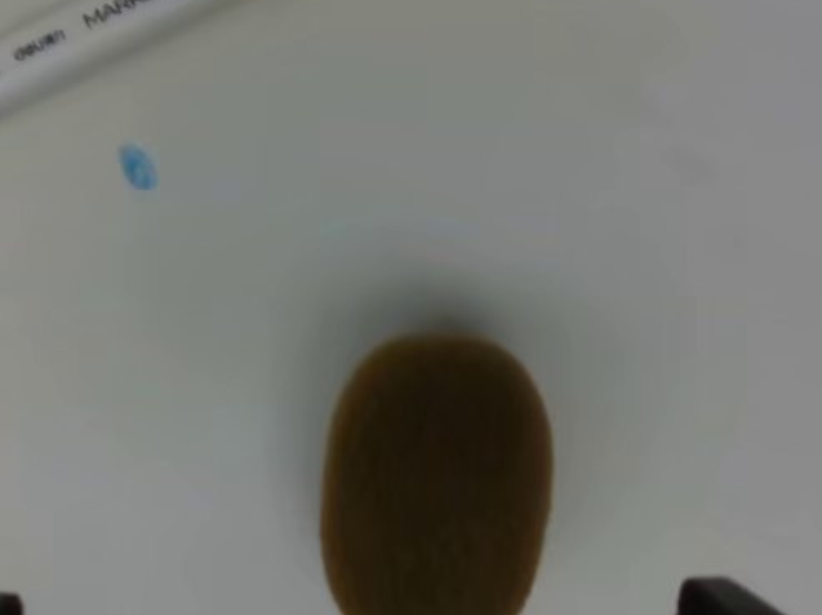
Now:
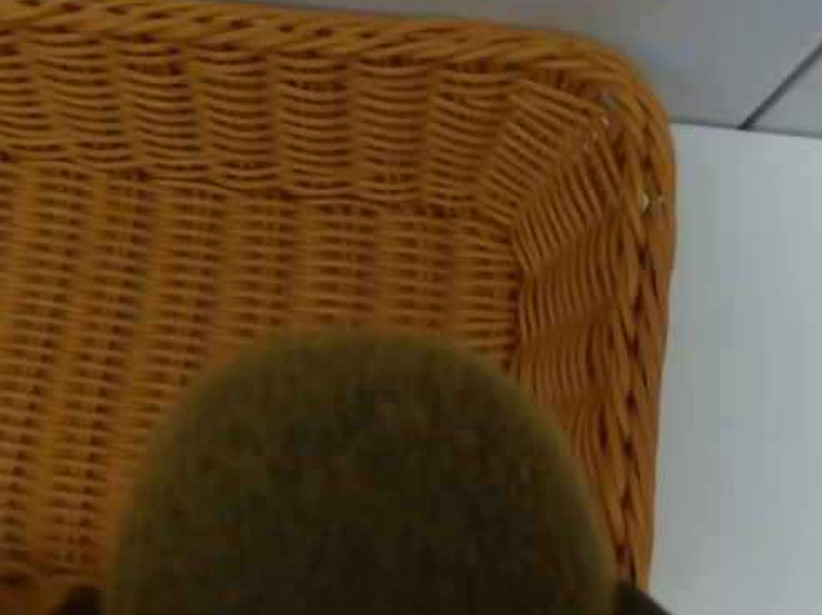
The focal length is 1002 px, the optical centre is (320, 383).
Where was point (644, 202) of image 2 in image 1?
out of view
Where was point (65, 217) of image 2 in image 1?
out of view
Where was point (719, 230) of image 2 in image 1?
out of view
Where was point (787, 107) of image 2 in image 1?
out of view
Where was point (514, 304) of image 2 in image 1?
out of view
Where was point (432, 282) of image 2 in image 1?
out of view
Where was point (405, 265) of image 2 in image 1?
out of view
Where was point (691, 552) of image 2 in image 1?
out of view
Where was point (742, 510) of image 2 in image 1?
out of view
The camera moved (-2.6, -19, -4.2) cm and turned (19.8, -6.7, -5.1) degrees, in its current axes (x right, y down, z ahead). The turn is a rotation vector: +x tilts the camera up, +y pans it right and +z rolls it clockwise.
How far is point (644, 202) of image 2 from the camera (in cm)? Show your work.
Same point in image 1: out of view, so can't triangulate
Depth ≈ 28.5 cm
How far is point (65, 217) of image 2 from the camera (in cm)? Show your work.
Same point in image 1: out of view, so can't triangulate
Depth ≈ 34.8 cm
